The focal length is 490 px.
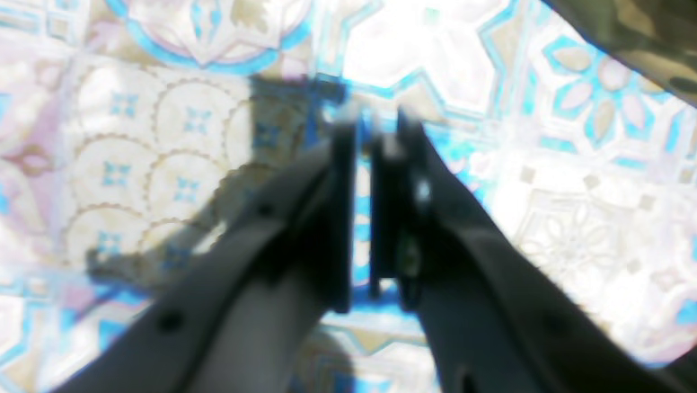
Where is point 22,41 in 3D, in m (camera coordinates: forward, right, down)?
(0.178, -0.116, -0.055)

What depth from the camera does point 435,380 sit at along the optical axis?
0.238m

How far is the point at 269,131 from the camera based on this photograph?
0.196 meters

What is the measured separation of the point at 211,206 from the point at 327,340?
0.080 metres

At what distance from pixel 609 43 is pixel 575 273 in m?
0.108

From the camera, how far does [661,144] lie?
22.1cm

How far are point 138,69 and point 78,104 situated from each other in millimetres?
26

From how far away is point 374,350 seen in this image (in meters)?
0.229

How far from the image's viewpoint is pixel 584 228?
22.7 cm

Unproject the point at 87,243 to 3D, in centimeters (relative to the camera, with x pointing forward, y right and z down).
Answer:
(19.9, -10.2, 1.8)

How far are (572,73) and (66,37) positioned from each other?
202mm

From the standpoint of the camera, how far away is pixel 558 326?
6.4cm

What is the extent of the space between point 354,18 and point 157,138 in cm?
8.9

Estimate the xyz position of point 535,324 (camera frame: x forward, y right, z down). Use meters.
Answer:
(0.064, 0.025, 0.017)

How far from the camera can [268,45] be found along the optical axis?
0.617 feet

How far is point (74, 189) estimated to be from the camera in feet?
0.633

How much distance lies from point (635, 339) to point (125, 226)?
247mm

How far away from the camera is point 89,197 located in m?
0.194
